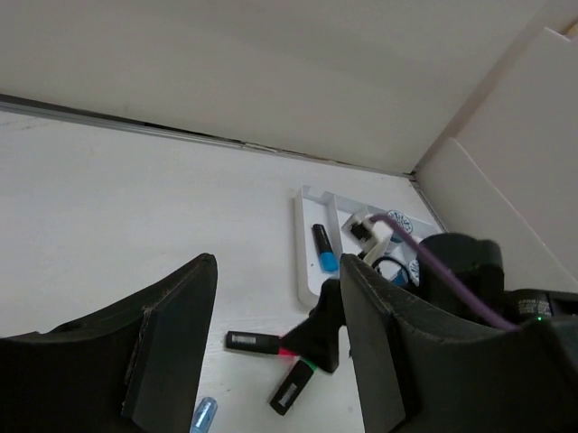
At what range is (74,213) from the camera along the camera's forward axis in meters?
0.498

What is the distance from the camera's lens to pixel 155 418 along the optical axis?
8.4cm

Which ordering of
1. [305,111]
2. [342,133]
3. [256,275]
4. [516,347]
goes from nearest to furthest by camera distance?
[516,347], [256,275], [305,111], [342,133]

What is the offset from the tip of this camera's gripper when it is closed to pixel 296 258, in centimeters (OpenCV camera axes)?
(1.5, 4.9, 47.9)

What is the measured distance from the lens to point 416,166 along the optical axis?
109.7 centimetres

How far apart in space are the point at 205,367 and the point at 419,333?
42.9 cm

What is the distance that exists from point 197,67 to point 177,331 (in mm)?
642

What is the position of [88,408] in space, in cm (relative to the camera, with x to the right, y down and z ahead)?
(-3.5, 3.2, 6.1)

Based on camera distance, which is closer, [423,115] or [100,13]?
[100,13]

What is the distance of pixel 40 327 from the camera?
1.279 feet

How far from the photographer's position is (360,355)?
4.18 inches

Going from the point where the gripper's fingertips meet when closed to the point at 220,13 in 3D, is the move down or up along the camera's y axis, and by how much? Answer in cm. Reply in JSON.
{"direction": "up", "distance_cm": 36.3}

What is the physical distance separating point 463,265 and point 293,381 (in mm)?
283

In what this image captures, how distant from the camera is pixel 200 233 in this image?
22.51 inches

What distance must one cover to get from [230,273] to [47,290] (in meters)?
0.236

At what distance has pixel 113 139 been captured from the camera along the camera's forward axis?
0.625 meters

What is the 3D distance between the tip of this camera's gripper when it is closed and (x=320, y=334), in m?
0.230

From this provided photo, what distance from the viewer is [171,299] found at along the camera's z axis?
0.095 m

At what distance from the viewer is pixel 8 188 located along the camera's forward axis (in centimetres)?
47.9

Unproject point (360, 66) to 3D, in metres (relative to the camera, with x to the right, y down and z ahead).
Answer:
(0.147, -0.329, 0.744)

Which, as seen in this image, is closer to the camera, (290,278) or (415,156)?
(290,278)

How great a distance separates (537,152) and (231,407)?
2.712ft

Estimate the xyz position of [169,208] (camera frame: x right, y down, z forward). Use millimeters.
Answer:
(-200, -21, 578)

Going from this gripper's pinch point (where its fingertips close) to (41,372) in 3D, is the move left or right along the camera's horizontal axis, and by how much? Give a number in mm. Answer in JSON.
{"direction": "left", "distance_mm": 29}

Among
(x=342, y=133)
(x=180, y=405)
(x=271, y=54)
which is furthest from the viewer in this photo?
(x=342, y=133)

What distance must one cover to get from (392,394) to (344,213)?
0.707 metres

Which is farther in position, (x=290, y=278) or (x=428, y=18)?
(x=428, y=18)
